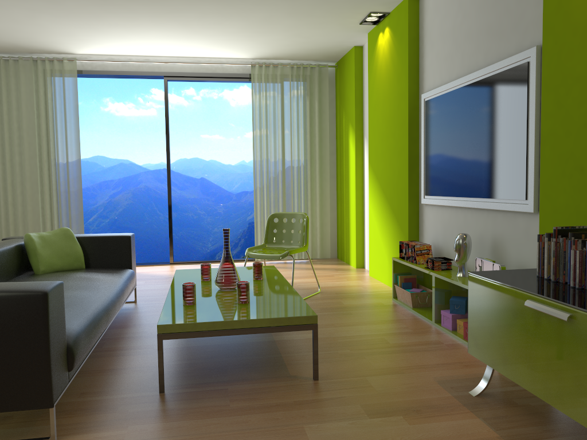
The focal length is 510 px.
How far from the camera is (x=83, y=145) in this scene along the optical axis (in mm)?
11811

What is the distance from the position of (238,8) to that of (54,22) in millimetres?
1853

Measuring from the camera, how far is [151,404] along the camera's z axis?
2.40 metres

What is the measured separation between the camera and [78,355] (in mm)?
2337

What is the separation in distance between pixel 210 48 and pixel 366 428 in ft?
16.3

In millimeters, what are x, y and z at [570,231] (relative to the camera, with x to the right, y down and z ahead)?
(1225, 52, 2246)

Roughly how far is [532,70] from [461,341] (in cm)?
169

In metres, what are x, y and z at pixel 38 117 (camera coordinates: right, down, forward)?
(-3.09, -1.24, 6.16)

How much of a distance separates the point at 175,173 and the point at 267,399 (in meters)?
10.7

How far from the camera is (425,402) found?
7.78 feet

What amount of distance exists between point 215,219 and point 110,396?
10443 mm

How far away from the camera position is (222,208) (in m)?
12.8

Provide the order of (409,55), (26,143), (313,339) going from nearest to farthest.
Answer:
(313,339) < (409,55) < (26,143)

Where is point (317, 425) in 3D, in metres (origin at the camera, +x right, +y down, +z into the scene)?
(0.10, 0.87, 2.16)

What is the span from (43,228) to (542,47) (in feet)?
18.8

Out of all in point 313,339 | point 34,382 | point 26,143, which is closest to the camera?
point 34,382

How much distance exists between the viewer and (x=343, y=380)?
2648mm

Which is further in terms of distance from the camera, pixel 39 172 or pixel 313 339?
pixel 39 172

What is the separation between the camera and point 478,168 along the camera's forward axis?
347 centimetres

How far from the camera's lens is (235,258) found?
13.0m

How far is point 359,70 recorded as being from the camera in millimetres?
5989

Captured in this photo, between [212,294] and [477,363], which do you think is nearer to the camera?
[477,363]
